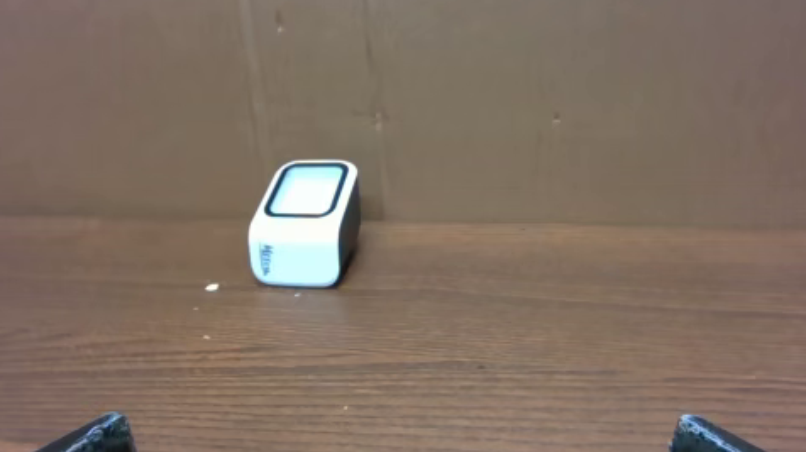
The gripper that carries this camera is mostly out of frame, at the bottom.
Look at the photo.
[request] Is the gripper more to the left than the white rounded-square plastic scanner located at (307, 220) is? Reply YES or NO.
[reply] NO
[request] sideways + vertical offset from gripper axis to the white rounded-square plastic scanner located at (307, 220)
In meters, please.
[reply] 0.089 metres left, 0.125 metres down
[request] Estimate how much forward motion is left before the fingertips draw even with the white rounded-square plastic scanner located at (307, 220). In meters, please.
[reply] about 0.409 metres
